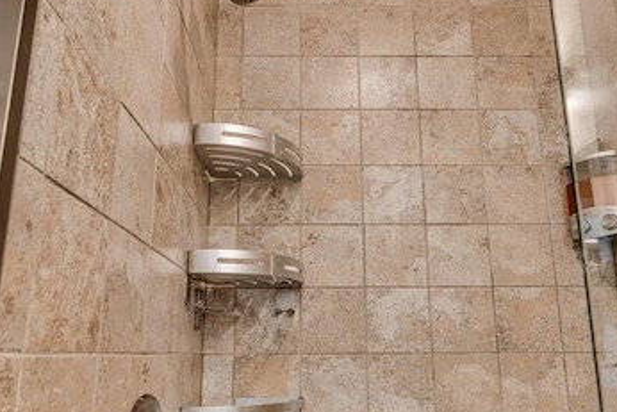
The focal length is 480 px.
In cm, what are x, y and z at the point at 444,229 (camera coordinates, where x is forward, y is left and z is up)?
(133, -38, -7)

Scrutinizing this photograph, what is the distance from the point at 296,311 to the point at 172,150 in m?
0.55

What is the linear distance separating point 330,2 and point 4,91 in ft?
4.17

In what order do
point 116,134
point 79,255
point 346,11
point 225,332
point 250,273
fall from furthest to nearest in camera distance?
point 346,11 > point 225,332 > point 250,273 > point 116,134 > point 79,255

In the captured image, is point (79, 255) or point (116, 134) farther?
point (116, 134)

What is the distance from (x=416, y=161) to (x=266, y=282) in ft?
1.84

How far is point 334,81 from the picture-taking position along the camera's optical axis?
1434 mm

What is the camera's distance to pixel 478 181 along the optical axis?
53.9 inches

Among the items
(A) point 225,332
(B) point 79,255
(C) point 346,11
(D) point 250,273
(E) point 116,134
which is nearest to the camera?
(B) point 79,255

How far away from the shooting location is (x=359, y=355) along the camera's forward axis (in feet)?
4.04

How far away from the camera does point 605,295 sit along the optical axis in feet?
2.13

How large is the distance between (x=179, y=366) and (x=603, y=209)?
807mm

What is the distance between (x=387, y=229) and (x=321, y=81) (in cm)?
47

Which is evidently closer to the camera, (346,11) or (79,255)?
(79,255)

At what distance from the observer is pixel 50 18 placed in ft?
1.54

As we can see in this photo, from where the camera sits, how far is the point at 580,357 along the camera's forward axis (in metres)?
1.23

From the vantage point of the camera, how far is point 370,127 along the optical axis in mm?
1406

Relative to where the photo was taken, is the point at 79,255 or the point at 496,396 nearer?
the point at 79,255

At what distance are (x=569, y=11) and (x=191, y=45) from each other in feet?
2.46

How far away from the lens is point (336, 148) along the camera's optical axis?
1.38m

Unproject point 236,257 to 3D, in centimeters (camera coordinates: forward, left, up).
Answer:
(104, 16, -12)

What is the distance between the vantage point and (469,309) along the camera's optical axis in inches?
50.0

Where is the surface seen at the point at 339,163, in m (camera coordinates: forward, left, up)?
(1.37, -0.09, 0.12)
